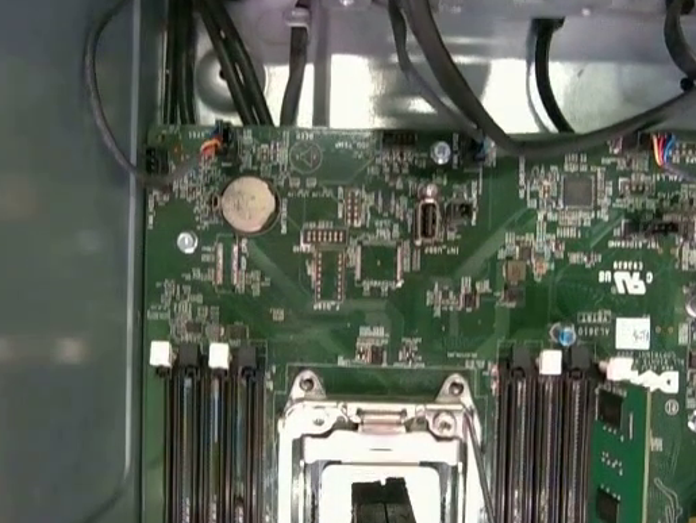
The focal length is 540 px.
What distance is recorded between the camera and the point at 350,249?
0.20 m

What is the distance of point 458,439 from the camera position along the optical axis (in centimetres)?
19.3

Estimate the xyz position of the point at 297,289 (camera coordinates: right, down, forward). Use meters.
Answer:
(-0.019, 0.011, 0.202)

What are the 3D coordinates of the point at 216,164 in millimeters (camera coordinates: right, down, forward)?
(-49, -37, 204)

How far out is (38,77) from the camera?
0.457ft

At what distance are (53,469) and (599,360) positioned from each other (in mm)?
183

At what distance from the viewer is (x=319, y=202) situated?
20.3 cm

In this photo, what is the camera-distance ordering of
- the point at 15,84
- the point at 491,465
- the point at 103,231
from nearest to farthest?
the point at 15,84
the point at 103,231
the point at 491,465

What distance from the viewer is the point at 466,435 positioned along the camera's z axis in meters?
0.20

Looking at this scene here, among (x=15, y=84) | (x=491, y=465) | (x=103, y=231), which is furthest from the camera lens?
(x=491, y=465)

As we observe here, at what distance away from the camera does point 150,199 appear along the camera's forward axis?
20.4cm

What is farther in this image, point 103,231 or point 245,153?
point 245,153

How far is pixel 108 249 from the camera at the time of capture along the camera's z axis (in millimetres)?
181

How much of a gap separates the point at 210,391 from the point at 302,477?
0.05 meters

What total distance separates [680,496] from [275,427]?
0.511 feet

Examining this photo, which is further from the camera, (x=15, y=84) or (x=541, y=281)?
(x=541, y=281)

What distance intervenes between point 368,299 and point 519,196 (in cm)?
6.9

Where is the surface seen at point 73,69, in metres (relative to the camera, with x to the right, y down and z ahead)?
(-0.079, -0.056, 0.157)

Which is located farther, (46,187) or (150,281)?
(150,281)

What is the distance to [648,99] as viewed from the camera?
0.21 meters

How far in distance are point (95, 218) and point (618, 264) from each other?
18.5 centimetres

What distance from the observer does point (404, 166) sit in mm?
203

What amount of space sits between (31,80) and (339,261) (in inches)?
4.37
